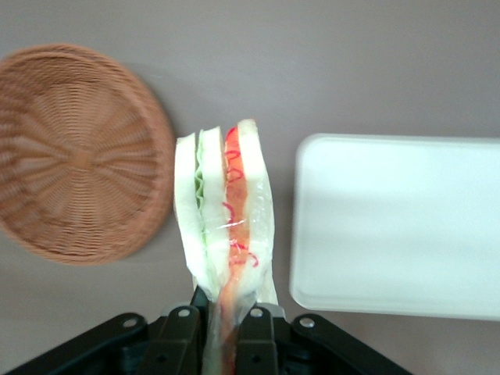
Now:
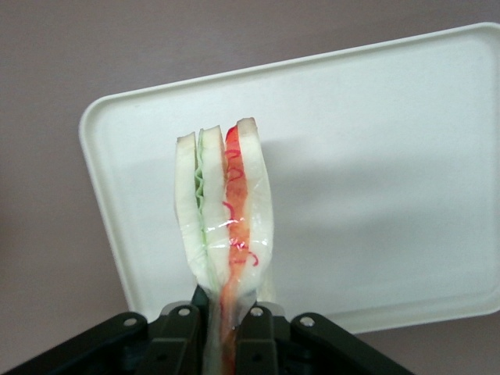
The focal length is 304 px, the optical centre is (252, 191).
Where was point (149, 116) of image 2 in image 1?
[343, 150]
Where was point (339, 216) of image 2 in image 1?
[441, 236]
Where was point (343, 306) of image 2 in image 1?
[427, 295]
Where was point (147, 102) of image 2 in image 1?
[344, 141]
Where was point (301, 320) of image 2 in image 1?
on the gripper
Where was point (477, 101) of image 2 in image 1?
out of view
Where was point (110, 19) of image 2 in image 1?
[337, 88]
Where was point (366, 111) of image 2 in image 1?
[476, 176]
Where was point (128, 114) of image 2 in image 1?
[330, 146]
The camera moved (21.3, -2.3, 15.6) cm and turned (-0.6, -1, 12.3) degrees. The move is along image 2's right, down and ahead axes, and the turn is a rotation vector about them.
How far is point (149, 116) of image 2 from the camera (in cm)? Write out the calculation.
Match in image 1: (343, 150)
Lens distortion: small
Without the rotation = (343, 150) rotated by (0.6, 1, -12.3) degrees = (338, 127)
Shift in x = 338 − 149 = 189 px
Pixels from centre = 338 − 252 = 86 px
Depth = (focal length × move right − pixels from centre × move ahead) / shift = (304 × 21.3 − 86 × 15.6) / 189 = (6475.2 − 1341.6) / 189 = 5133.6 / 189 = 27.2 cm
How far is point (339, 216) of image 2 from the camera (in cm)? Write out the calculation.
Match in image 1: (441, 236)
Lens distortion: small
Without the rotation = (441, 236) rotated by (0.6, 1, -12.3) degrees = (453, 191)
Shift in x = 453 − 339 = 114 px
Pixels from centre = 453 − 252 = 201 px
Depth = (focal length × move right − pixels from centre × move ahead) / shift = (304 × 21.3 − 201 × 15.6) / 114 = (6475.2 − 3135.6) / 114 = 3339.6 / 114 = 29.3 cm
